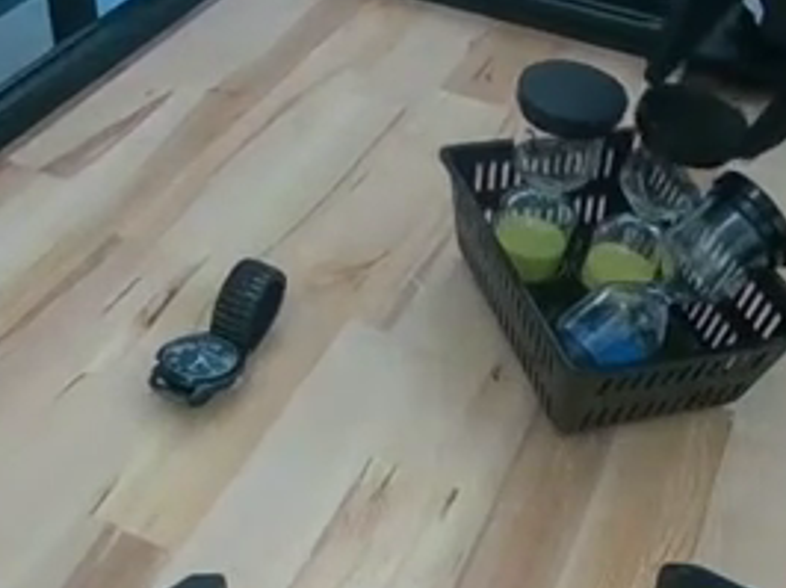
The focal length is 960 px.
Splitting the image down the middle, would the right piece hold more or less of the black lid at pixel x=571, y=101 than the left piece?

more

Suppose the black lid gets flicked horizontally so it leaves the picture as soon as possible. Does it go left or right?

right

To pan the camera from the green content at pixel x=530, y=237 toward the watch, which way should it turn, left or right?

left

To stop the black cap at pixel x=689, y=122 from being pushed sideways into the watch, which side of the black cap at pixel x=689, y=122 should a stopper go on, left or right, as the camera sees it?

left

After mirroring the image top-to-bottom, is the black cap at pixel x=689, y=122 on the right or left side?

right

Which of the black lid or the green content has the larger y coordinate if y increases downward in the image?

the green content

